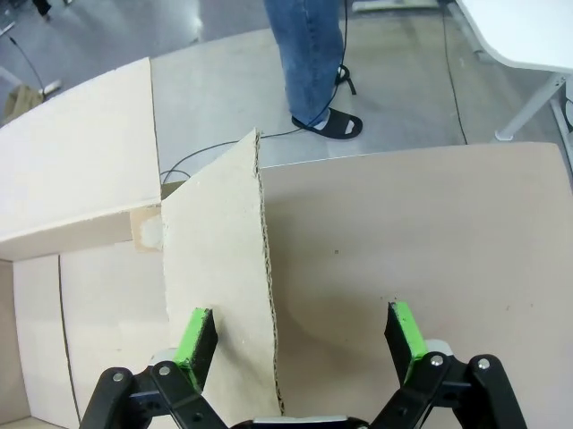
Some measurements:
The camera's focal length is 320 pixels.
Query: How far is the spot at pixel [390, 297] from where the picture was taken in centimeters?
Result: About 29.0 centimeters.
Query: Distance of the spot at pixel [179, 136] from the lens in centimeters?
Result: About 137.3 centimeters.
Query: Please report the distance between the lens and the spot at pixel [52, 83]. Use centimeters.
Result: About 159.7 centimeters.
